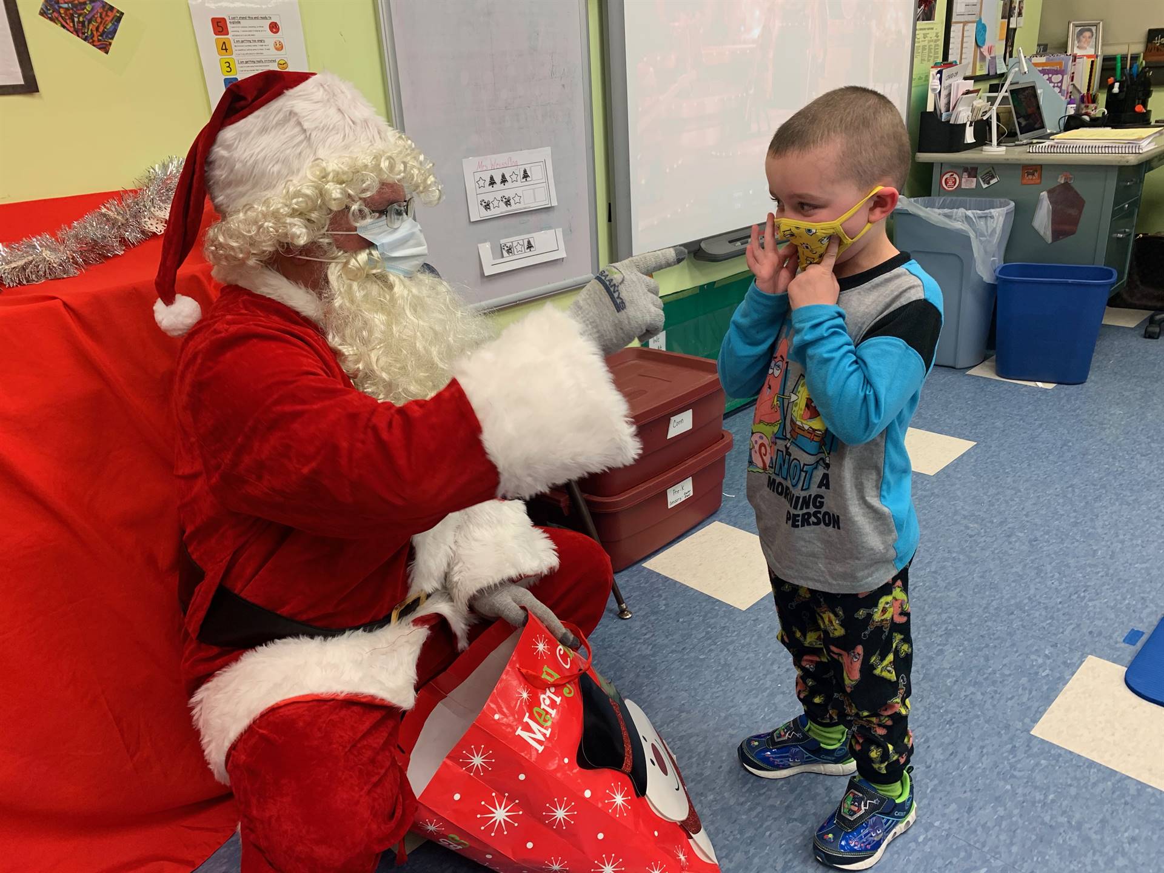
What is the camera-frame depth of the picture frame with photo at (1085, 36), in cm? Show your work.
Edge pixels: (1085, 21), (1085, 56)
Physical span across the view ~ 18.2 cm
Apparent span = 56 - 21 = 35 px
Focal length ~ 780 px
Depth = focal length * physical span / apparent span = 780 * 18.2 / 35 = 405.6 cm
